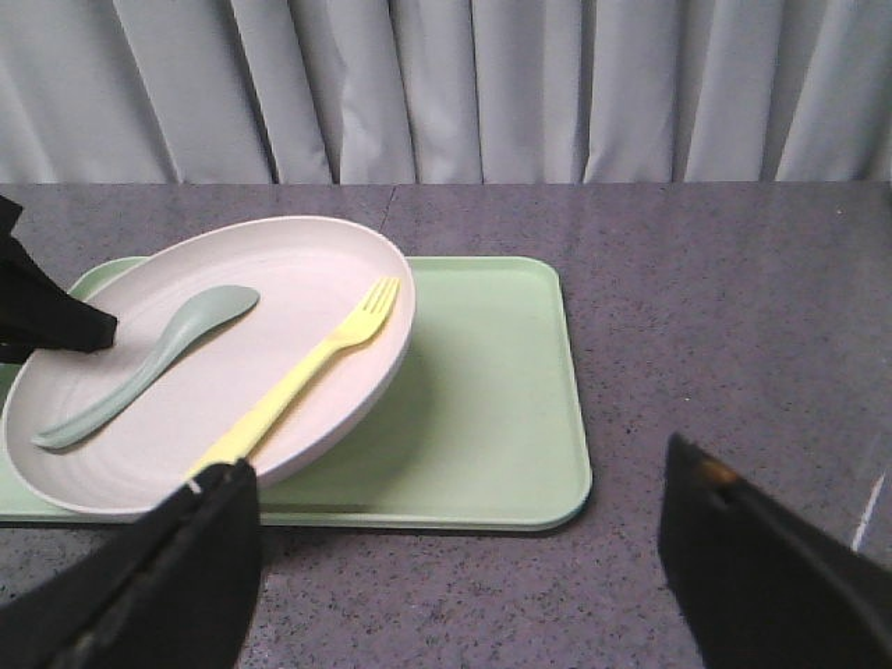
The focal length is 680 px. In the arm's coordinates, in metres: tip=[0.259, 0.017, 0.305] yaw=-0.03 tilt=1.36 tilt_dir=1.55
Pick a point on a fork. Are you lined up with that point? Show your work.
Fork: pixel (364, 321)
Spot straight below the gripper: below the picture
Error right in the picture ≈ -0.058 m
Error up in the picture ≈ 0.253 m
Picture right, in the arm's axes = (cos(yaw), sin(yaw)) = (cos(-0.03), sin(-0.03)) = (1.000, -0.030)
Picture up, in the arm's axes = (-sin(yaw), cos(yaw)) = (0.030, 1.000)
Move = error right · picture right + error up · picture up = -0.058 · (1.000, -0.030) + 0.253 · (0.030, 1.000) = (-0.050, 0.255) m
New position = tip + move = (0.259, 0.017) + (-0.050, 0.255) = (0.209, 0.272) m
Distance to move = √((-0.050)² + 0.255²) = 0.260 m
Lined up (within 0.02 m)? 0.260 ≥ 0.02, so no
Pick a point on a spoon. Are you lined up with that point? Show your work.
Spoon: pixel (218, 305)
Spot straight below the gripper: below the picture
Error right in the picture ≈ -0.157 m
Error up in the picture ≈ 0.295 m
Picture right, in the arm's axes = (cos(yaw), sin(yaw)) = (cos(-0.03), sin(-0.03)) = (1.000, -0.030)
Picture up, in the arm's axes = (-sin(yaw), cos(yaw)) = (0.030, 1.000)
Move = error right · picture right + error up · picture up = -0.157 · (1.000, -0.030) + 0.295 · (0.030, 1.000) = (-0.148, 0.300) m
New position = tip + move = (0.259, 0.017) + (-0.148, 0.300) = (0.111, 0.317) m
Distance to move = √((-0.148)² + 0.300²) = 0.335 m
Lined up (within 0.02 m)? 0.335 ≥ 0.02, so no
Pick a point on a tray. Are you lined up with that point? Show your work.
Tray: pixel (471, 442)
Spot straight below the gripper: below the picture
Error right in the picture ≈ 0.001 m
Error up in the picture ≈ 0.215 m
Picture right, in the arm's axes = (cos(yaw), sin(yaw)) = (cos(-0.03), sin(-0.03)) = (1.000, -0.030)
Picture up, in the arm's axes = (-sin(yaw), cos(yaw)) = (0.030, 1.000)
Move = error right · picture right + error up · picture up = 0.001 · (1.000, -0.030) + 0.215 · (0.030, 1.000) = (0.007, 0.215) m
New position = tip + move = (0.259, 0.017) + (0.007, 0.215) = (0.266, 0.232) m
Distance to move = √(0.007² + 0.215²) = 0.215 m
Lined up (within 0.02 m)? 0.215 ≥ 0.02, so no
